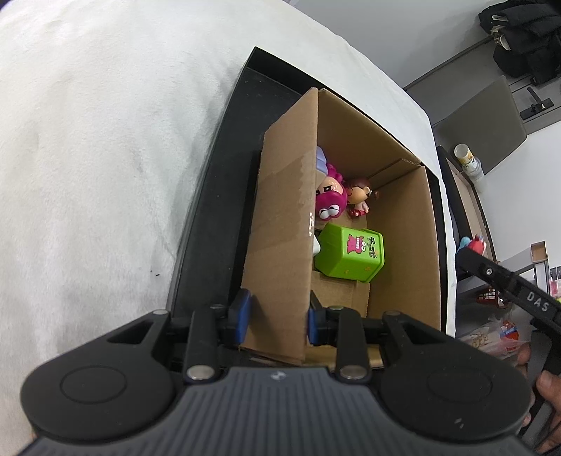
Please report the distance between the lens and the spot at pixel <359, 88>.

about 448 mm

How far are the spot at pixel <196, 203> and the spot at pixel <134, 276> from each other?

about 73 mm

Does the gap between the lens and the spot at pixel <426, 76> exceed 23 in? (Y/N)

Y

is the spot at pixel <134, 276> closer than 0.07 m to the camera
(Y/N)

N

